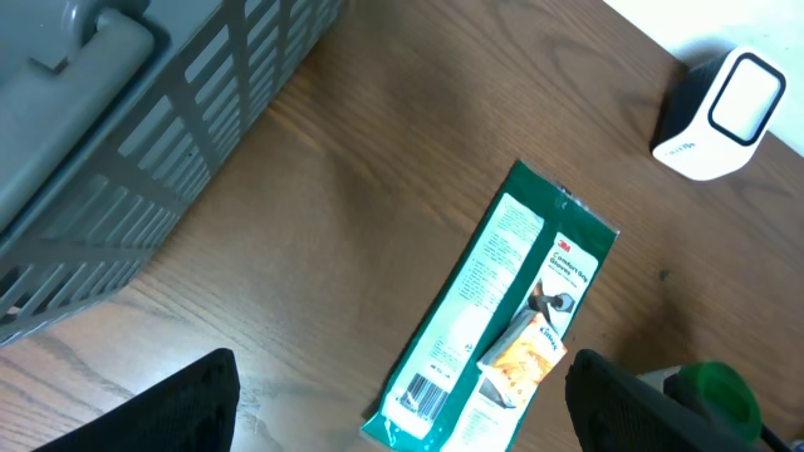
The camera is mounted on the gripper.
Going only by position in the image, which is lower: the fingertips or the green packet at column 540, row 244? The fingertips are lower in the image.
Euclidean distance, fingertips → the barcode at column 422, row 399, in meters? The gap is 0.291 m.
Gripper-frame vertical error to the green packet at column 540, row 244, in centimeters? In the gripper frame, the vertical correction needed to align with the green packet at column 540, row 244 is 12.6 cm down.
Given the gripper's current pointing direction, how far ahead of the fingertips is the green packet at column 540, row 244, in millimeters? Close to 295 mm.
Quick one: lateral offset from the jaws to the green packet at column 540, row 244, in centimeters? For the green packet at column 540, row 244: 13.8 cm to the right.
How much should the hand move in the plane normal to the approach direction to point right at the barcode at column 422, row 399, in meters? To line the gripper up with the barcode at column 422, row 399 in its own frame, it should move 0.016 m to the right and 0.224 m down.
